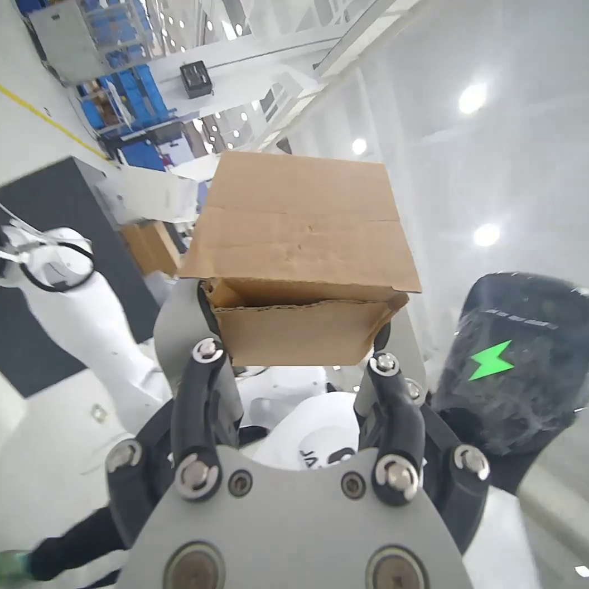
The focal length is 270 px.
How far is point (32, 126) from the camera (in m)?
2.691
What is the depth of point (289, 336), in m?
0.119
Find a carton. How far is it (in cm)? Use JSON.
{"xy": [301, 245], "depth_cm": 9.9}
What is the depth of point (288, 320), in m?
0.107
